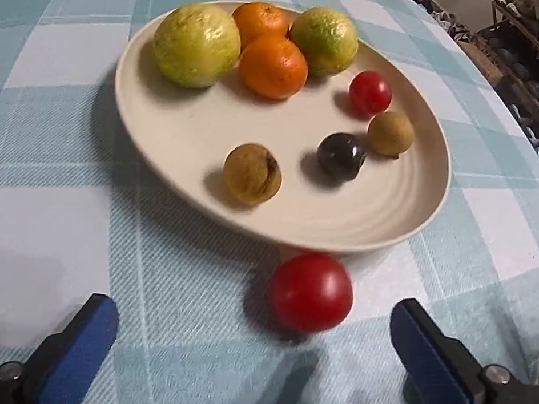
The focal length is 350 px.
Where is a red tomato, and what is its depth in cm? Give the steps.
Pixel: (311, 294)
Edges: (270, 298), (351, 286)
Apparent size = √((351 − 270)² + (298 − 286)²) = 82 px
True size ≈ 3.4 cm
Depth = focal length × true size ÷ apparent size = 350 × 3.4 ÷ 82 = 14.5 cm
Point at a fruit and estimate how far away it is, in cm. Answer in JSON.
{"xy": [197, 41], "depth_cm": 17.8}
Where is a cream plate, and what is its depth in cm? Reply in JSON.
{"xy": [184, 131], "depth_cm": 19.6}
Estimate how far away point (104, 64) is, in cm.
21.7
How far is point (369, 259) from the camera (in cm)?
18.6
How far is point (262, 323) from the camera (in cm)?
15.1
